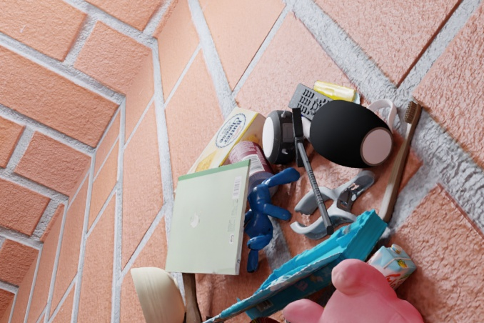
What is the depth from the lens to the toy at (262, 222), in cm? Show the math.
Edges: (275, 173), (254, 271)
Physical size across the view ≈ 15.7 cm
Size in the image = √((275 − 254)² + (271 − 173)²) = 100 px
Focal length ≈ 660 px
Depth = focal length × physical size / size in the image = 660 × 15.7 / 100 = 103.6 cm
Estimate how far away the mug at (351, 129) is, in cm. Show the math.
Edges: (309, 134), (392, 134)
Physical size across the view ≈ 11.0 cm
Size in the image = 392 − 309 = 83 px
Depth = focal length × physical size / size in the image = 660 × 11.0 / 83 = 87.5 cm
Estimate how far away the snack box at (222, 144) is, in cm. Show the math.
Edges: (238, 106), (188, 174)
Physical size across the view ≈ 15.7 cm
Size in the image = √((238 − 188)² + (174 − 106)²) = 84 px
Depth = focal length × physical size / size in the image = 660 × 15.7 / 84 = 123.4 cm
